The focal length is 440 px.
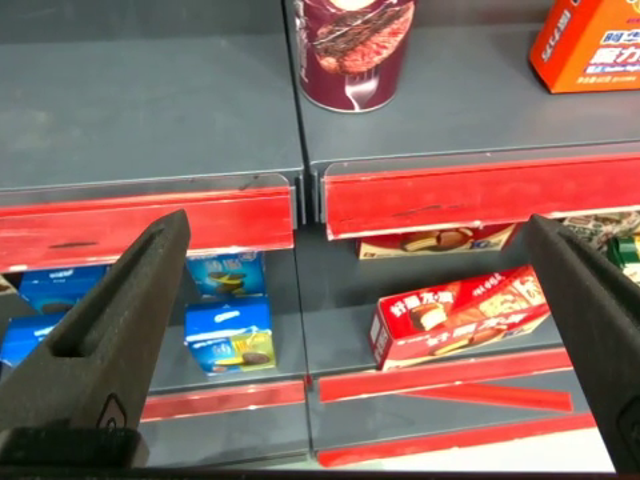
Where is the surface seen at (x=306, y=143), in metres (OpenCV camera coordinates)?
(-0.008, -0.057, 0.257)

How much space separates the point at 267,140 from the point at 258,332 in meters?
0.27

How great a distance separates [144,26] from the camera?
0.34 m

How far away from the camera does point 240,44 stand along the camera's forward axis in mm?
323

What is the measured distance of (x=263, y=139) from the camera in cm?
26.6

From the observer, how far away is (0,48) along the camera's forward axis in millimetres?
321

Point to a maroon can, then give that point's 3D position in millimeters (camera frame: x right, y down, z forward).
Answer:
(355, 48), at (19, -103, 233)

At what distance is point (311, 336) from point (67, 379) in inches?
20.71

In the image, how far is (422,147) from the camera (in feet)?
0.83

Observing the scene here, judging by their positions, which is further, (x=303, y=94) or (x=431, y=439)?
(x=431, y=439)

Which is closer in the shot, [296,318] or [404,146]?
[404,146]

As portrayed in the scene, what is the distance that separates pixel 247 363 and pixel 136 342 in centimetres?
46.5

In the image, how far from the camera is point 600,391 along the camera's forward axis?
0.288 ft

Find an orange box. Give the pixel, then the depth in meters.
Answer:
[638,39], 0.248 meters

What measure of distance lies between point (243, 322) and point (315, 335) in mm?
143

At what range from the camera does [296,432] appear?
806 mm

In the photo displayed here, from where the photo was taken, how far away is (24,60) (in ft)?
1.04

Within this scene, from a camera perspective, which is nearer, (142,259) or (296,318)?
(142,259)

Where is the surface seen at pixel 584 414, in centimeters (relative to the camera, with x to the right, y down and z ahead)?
(53.5, 35.3, 86.3)
